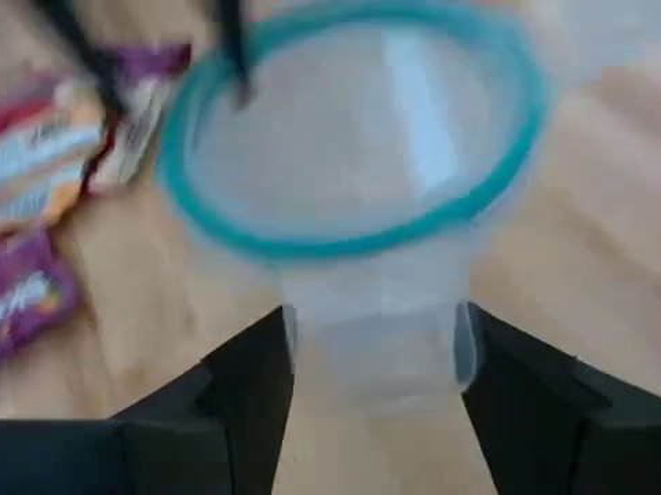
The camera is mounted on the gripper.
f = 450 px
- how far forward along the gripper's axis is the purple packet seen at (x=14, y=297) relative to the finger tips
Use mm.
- About 95 millimeters along the axis.
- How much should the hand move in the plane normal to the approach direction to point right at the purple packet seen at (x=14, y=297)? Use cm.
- It's 16.6 centimeters to the left and 4.2 centimeters down.
